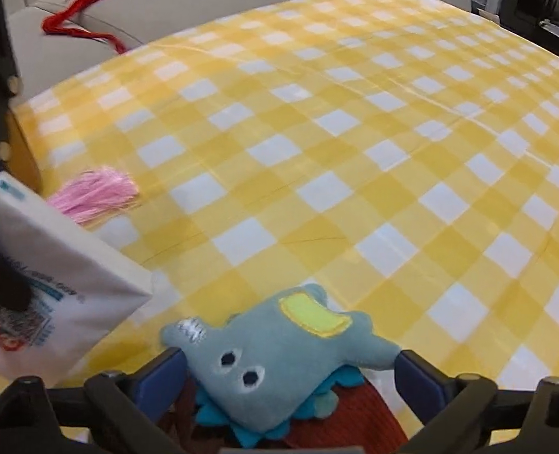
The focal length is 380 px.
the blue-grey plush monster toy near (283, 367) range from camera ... 14cm
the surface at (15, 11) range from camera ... 69cm
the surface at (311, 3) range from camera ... 50cm
